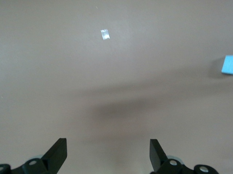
**Question:** how far apart the surface at (60, 128) and the surface at (67, 93)
I need it in inches. A rough figure will do. Spell it out.
**Answer:** Six inches.

**Question:** Estimate, in the real 3D scene, the distance from the surface at (30, 27) to the surface at (164, 125). I need it in inches. A rough figure will do. Spell it out.
**Answer:** Twenty-five inches.

**Question:** Find the distance between the surface at (164, 125) and the camera. I need it in inches. A rough figure will do. Spell it out.
**Answer:** Twenty-three inches.

**Question:** Could you estimate how far the surface at (172, 131) is from the camera? I need it in inches. A rough figure will do. Spell it out.
**Answer:** Twenty-three inches.

**Question:** Camera-to-surface at (9, 57) range? I need it in inches. A rough figure will do. Spell it out.
**Answer:** Twenty inches.

**Question:** Tell me how far into the scene the surface at (67, 93) sits, measured from the camera. I need it in inches. A rough figure will do. Spell it out.
**Answer:** Twenty-two inches.

**Question:** Give the depth of the surface at (30, 27) relative to the camera. I need it in inches. A rough figure will do. Spell it out.
**Answer:** Nineteen inches.

**Question:** I'd like to know the distance between the surface at (172, 131) and the surface at (37, 13). I need it in inches. A rough figure will do. Spell it out.
**Answer:** Twenty-seven inches.

